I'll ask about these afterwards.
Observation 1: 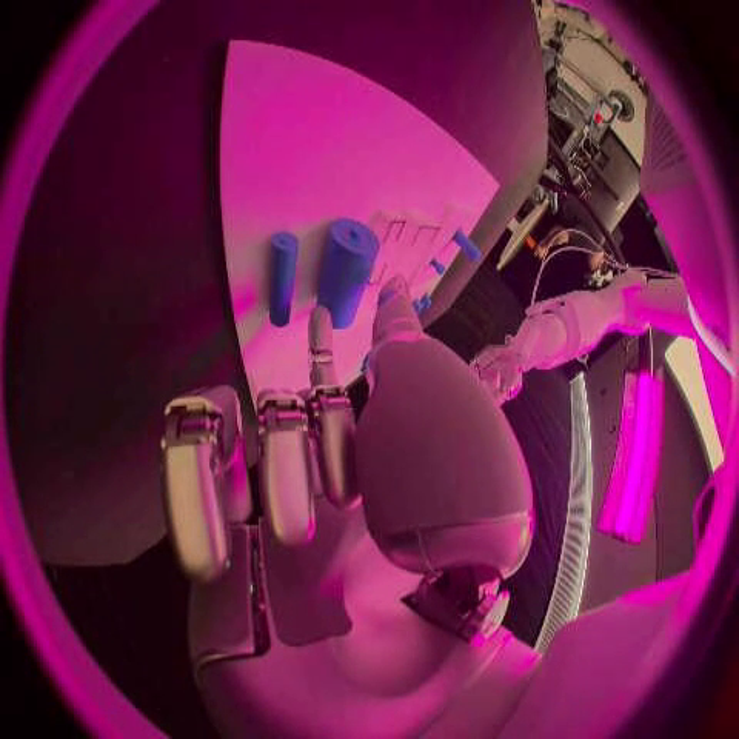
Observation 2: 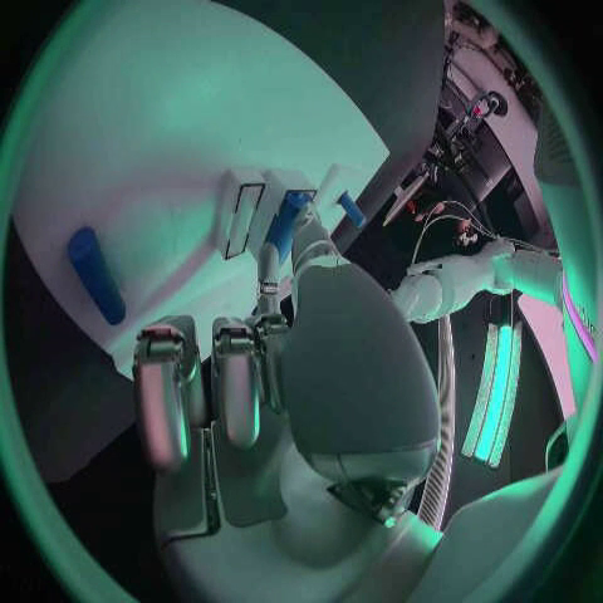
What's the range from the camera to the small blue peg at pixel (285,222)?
12.2 cm.
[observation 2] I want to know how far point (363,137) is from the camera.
14.8 cm.
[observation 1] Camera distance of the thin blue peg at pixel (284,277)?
10.3 cm.
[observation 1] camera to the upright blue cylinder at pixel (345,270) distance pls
12.0 cm.
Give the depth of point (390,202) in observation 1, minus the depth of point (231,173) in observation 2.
5.5 cm.
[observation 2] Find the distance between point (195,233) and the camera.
9.8 cm.
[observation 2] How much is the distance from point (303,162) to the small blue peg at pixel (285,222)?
4.7 cm.
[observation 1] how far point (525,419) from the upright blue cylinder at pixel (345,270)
181.0 cm.
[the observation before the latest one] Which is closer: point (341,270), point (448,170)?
Point (341,270).
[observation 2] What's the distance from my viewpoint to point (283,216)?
11.9 cm.
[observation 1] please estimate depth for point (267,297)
12.4 cm.
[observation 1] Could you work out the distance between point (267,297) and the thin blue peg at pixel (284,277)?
2.9 cm.
